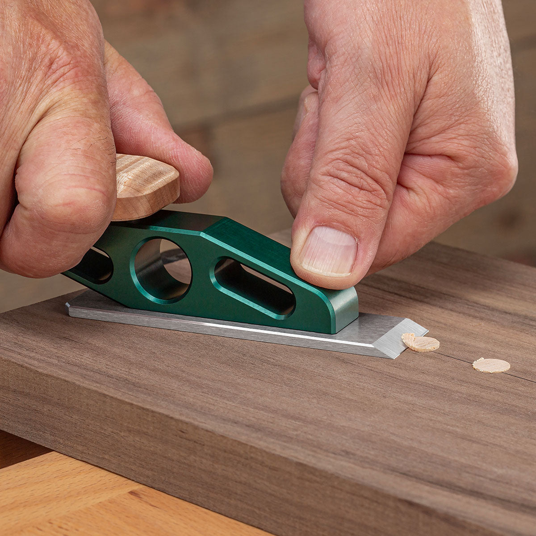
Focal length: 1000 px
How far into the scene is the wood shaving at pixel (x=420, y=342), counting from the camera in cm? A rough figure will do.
~30 centimeters
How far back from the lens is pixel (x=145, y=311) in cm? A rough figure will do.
~32 centimeters
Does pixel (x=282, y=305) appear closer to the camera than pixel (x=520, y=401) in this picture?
no
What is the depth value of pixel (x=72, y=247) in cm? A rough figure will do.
~30 centimeters
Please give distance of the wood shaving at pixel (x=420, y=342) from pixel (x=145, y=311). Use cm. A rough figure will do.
~9 centimeters
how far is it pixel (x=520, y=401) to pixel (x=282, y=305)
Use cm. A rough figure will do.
~8 centimeters
